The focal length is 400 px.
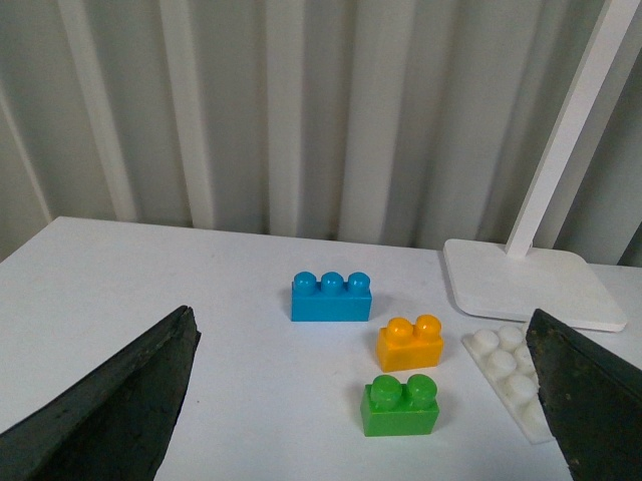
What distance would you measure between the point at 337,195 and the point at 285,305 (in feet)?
0.857

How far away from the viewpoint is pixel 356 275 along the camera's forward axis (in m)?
0.486

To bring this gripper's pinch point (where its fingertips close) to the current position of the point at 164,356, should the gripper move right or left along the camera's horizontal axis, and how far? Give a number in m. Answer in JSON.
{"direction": "left", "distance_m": 0.042}

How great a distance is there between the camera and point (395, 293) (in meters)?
0.562

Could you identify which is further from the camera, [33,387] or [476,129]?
[476,129]

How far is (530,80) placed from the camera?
569 millimetres

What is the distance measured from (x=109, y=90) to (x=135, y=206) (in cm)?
20.2

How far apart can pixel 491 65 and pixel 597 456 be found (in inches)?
23.11

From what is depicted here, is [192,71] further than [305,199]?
No

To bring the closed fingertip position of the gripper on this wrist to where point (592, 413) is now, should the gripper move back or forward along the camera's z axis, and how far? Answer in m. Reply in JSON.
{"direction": "back", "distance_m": 0.024}

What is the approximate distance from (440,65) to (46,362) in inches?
24.76

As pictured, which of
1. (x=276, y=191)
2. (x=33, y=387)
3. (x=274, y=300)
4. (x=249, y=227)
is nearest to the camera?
(x=33, y=387)

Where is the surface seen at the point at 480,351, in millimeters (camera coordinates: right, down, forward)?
(185, 121, 459)

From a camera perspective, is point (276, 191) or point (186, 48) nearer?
point (186, 48)

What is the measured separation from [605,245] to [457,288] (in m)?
0.312

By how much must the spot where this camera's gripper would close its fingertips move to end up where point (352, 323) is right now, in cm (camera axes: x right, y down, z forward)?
(3.0, 7.8, 40.2)

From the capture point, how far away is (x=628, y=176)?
0.604 m

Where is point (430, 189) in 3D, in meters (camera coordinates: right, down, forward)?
(0.189, -0.097, 0.686)

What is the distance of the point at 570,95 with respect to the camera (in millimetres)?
477

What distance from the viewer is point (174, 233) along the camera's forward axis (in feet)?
2.155

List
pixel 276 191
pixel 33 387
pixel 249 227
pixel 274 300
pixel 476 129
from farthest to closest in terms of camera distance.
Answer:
pixel 249 227 → pixel 276 191 → pixel 476 129 → pixel 274 300 → pixel 33 387

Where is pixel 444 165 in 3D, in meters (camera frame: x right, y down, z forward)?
(0.200, -0.130, 0.645)

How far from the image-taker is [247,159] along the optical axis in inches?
27.02

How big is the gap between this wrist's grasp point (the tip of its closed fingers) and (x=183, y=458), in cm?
32.6

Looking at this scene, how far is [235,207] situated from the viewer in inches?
28.36

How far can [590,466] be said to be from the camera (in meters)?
0.079

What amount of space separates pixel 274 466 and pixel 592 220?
63.4cm
